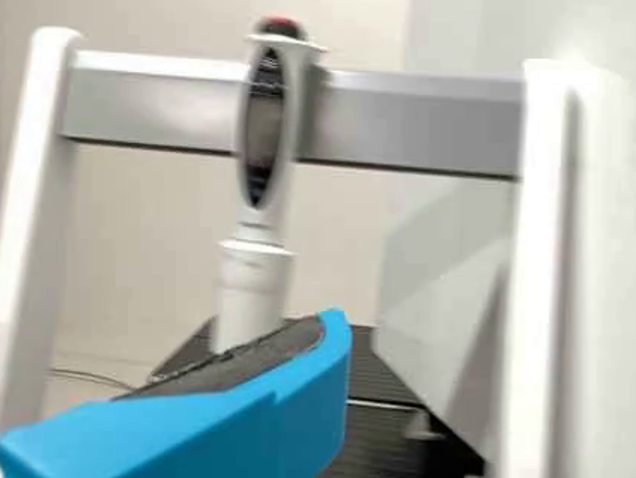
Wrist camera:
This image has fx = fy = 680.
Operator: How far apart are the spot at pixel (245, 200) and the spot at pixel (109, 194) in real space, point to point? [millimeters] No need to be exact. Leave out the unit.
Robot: 744
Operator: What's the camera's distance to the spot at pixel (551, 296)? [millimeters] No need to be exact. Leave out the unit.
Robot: 335
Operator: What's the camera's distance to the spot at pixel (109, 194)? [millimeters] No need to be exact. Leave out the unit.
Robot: 1015
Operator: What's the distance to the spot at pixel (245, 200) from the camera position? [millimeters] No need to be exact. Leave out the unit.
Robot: 325
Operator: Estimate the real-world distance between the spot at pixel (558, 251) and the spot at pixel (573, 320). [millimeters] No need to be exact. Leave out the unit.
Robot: 37
